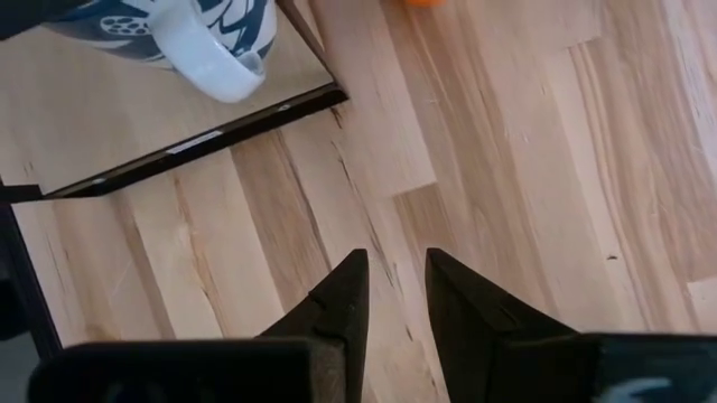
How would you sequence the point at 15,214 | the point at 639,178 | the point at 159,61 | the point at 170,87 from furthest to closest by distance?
the point at 15,214
the point at 639,178
the point at 170,87
the point at 159,61

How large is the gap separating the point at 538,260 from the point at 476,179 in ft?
0.223

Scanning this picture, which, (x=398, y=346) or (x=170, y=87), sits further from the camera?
(x=398, y=346)

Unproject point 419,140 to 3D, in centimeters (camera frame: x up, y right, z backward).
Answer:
(4.2, 3.6, -24.6)

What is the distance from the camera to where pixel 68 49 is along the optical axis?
217mm

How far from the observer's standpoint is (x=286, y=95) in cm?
20.7

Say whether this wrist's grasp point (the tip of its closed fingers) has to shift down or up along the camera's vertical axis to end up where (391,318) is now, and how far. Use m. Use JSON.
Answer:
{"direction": "down", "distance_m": 0.063}

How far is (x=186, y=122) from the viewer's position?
214 millimetres

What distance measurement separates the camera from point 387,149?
24.9cm

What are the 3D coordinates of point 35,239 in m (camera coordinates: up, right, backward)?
(-0.028, -0.256, -0.278)

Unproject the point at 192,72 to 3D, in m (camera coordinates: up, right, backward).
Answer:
(0.043, -0.057, -0.118)

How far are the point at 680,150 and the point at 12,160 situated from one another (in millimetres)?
421

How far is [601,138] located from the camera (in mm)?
234

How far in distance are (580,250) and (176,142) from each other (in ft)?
0.871

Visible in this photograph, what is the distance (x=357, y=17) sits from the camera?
24.5 cm

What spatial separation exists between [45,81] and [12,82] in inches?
0.83

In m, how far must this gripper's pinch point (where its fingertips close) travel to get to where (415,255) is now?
0.145

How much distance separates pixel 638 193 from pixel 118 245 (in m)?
0.368

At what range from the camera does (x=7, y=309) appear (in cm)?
28.2

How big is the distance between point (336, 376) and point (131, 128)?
0.225 meters

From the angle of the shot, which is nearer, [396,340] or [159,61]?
[159,61]

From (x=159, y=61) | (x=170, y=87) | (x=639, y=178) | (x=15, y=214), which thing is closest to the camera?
(x=159, y=61)

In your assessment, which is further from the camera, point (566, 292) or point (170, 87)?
point (566, 292)

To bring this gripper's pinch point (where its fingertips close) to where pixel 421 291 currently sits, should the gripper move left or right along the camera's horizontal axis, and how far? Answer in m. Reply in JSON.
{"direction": "right", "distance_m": 0.028}

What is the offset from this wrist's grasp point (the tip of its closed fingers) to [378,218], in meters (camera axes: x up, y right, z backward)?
(0.008, -0.002, -0.143)

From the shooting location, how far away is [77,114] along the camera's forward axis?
0.718 ft

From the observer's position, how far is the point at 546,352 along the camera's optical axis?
4.7 cm
